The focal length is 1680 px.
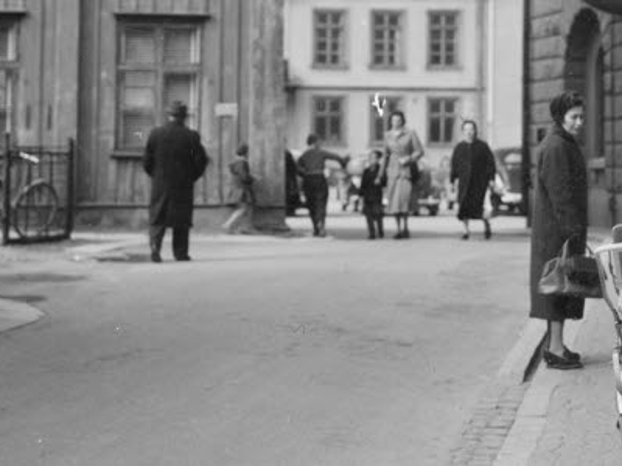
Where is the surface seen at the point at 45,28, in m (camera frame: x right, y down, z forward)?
(-3.84, -2.96, 24.24)

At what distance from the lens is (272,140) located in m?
24.6

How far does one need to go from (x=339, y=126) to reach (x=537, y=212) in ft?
149

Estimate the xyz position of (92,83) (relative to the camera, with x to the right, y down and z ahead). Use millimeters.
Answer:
(-3164, -2173, 24246)

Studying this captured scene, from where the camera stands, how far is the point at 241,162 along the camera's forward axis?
2378 centimetres

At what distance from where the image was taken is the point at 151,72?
2430 cm

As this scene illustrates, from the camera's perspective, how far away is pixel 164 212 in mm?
18787

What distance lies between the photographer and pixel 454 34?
168 feet

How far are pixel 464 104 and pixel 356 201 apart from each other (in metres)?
13.5

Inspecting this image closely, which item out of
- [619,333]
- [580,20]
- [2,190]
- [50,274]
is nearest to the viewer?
[619,333]

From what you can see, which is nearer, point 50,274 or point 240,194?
point 50,274

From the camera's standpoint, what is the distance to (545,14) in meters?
25.9

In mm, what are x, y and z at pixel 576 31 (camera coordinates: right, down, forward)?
(4007, -3044, 25355)

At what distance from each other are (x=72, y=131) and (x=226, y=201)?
2.45 m

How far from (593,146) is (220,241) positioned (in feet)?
20.8

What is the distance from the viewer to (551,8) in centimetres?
2573

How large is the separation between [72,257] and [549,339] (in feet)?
30.4

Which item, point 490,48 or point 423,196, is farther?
point 490,48

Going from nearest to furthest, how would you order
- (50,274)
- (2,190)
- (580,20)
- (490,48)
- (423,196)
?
(50,274)
(2,190)
(580,20)
(423,196)
(490,48)

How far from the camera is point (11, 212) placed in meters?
20.6

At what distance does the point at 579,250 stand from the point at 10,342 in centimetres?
385

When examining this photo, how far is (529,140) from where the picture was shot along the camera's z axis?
26.7 metres
